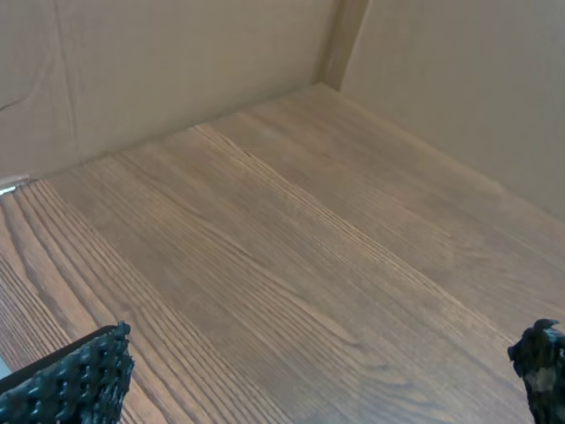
What's the distance to the surface at (298, 332) from the camera position? Reply in plain English.
The distance from the camera to the surface at (298, 332) is 44.4 centimetres.
Work out how far the surface at (185, 346) is from the camera's viewpoint. Reply in plain English.
In this image, the depth of the surface at (185, 346) is roughly 41.2 centimetres.
Which one is more in the foreground, the surface at (396, 126) or the surface at (472, 251)? Reply in plain English.
Between the surface at (396, 126) and the surface at (472, 251), the lens is nearest to the surface at (472, 251).
Give me the direct distance from the surface at (539, 61) to the surface at (185, 346). Reply in plain English.
Taking depth into account, the surface at (539, 61) and the surface at (185, 346) are 73.6 centimetres apart.
What distance is the surface at (350, 346) from the camera at? Reply in plain English.
Along the camera's viewing axis, the surface at (350, 346) is 44.0 centimetres out.
The surface at (350, 346) from the surface at (298, 332), distance? Reply in plain English.
The direct distance between the surface at (350, 346) and the surface at (298, 332) works out to 6.3 centimetres.
What depth would a depth sensor at the camera report for the surface at (539, 61)? Reply in plain English.
Looking through the camera, the surface at (539, 61) is about 64.6 centimetres away.
